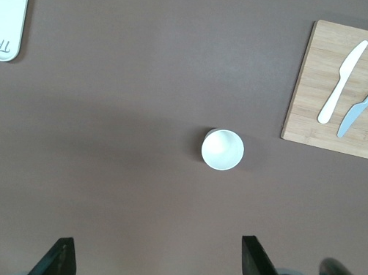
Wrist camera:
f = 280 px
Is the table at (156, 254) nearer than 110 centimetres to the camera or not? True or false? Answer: true
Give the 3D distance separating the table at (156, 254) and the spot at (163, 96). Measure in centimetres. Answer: approximately 36 centimetres
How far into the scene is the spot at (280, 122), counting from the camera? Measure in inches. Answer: approximately 23 inches
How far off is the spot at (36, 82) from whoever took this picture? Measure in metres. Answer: approximately 0.58 metres
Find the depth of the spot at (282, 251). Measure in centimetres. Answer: approximately 65 centimetres
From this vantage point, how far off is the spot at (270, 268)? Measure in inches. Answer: approximately 5 inches
